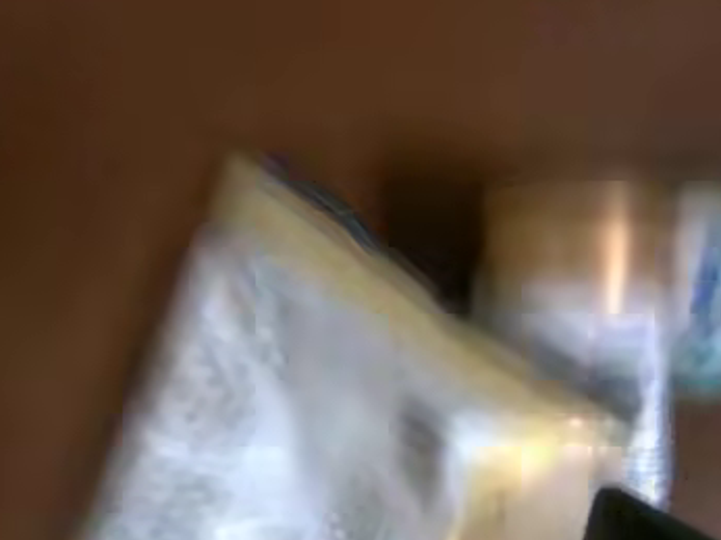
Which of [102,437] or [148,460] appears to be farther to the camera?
[102,437]

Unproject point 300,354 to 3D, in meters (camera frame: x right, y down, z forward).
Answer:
(-0.016, 0.022, 0.177)

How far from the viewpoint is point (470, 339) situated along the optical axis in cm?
16.2

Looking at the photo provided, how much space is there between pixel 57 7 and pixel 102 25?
0.02 m

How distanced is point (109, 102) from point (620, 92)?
0.16 m

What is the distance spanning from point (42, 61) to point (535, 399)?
18.6 centimetres

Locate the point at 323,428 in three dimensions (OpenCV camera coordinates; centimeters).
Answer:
(-1.0, 4.1, 17.4)

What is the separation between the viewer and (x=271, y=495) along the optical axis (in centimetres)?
18.1

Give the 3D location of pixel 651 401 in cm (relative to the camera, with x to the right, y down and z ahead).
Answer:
(6.7, 3.1, 16.7)

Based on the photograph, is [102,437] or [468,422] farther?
[102,437]

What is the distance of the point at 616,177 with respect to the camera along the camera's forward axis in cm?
21.3

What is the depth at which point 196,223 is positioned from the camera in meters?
0.21

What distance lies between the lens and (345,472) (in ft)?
0.57

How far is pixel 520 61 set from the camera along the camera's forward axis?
8.39 inches

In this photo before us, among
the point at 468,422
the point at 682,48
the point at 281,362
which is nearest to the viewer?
the point at 468,422

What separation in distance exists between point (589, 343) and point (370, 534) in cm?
7.1

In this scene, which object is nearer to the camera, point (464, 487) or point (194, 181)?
point (464, 487)

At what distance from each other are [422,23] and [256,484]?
0.478 ft

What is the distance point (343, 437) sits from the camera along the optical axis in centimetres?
17.2

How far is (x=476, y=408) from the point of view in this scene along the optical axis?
0.15 metres

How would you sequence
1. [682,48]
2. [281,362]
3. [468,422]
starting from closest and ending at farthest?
[468,422]
[281,362]
[682,48]

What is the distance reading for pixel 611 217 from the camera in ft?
0.54
